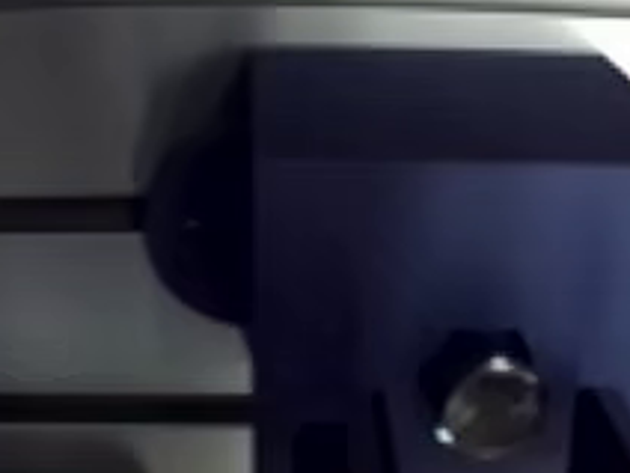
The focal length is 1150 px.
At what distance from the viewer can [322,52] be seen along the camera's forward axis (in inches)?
8.89

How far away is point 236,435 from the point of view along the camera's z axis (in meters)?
0.269

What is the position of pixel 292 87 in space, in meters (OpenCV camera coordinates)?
(-0.004, -0.026, 0.203)

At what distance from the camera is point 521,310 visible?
6.85 inches

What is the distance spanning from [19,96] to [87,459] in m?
0.092

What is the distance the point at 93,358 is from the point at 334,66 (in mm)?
92

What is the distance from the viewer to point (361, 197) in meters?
0.166

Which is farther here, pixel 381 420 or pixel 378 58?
pixel 378 58

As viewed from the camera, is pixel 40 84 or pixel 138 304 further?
pixel 138 304

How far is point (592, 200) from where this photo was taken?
0.549 ft

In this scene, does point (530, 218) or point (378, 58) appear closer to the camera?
point (530, 218)

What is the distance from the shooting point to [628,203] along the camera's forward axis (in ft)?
0.550

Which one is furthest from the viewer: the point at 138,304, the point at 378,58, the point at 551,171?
the point at 138,304

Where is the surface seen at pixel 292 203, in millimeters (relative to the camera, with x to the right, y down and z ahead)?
(-3, -5, 167)

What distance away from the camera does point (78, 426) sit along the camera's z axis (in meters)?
0.267

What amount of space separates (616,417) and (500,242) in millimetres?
31

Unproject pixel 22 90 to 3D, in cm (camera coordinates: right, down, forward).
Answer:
(-6.1, -3.1, 23.3)

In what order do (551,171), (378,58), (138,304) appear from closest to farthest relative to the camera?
(551,171)
(378,58)
(138,304)

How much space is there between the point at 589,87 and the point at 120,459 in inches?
5.63

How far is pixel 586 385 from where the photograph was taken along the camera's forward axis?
179 mm

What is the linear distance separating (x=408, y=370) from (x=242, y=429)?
0.100 metres

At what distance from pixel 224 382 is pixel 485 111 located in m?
0.103

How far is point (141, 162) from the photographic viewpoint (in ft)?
0.788
